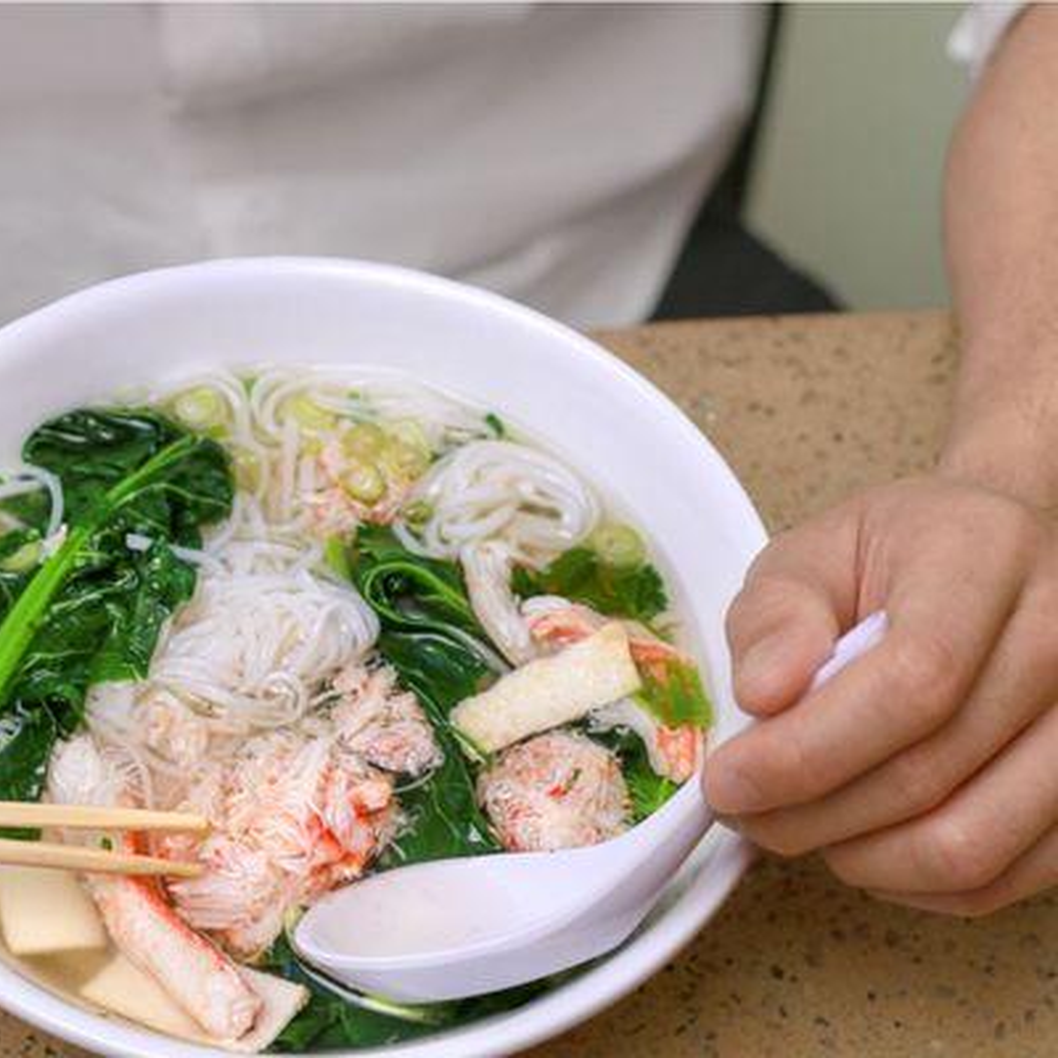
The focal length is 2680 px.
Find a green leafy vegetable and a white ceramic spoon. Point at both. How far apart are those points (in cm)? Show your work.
Green leafy vegetable: at (93, 567), depth ≈ 64.2 cm
White ceramic spoon: at (511, 900), depth ≈ 57.2 cm
Offset in the image plane ≈ 11.7 cm
Depth offset = 64.2 − 57.2 = 7.0 cm
Straight-line distance = √(offset in the image plane² + depth offset²) = √(11.7² + 7.0²) = 13.6 cm
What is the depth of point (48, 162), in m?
0.804
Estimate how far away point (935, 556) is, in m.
0.553
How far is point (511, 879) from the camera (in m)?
0.576
